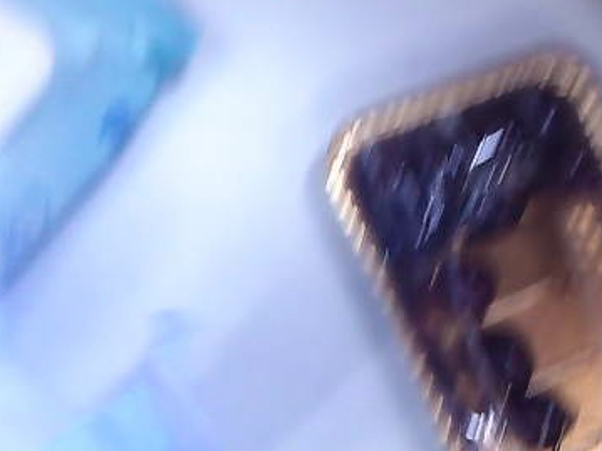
Compute the depth of the spot at pixel (426, 146) in camera coordinates.
(a) 122.8cm
(b) 15.6cm
(c) 31.0cm
(d) 61.8cm
Answer:
c
How much farther into the scene does the spot at pixel (332, 331) lie than the spot at pixel (62, 124)?
(a) 2.0cm
(b) 3.2cm
(c) 5.2cm
(d) 8.5cm
Answer:
c
What's the range from the camera to the spot at pixel (537, 217)?
(a) 19.0cm
(b) 32.8cm
(c) 56.7cm
Answer:
b
Range to the spot at pixel (220, 418)?
(a) 51.0cm
(b) 30.2cm
(c) 17.9cm
Answer:
b
I need to know if the spot at pixel (88, 98) is closer than 20cm to the camera.
(a) Yes
(b) No
Answer:
b
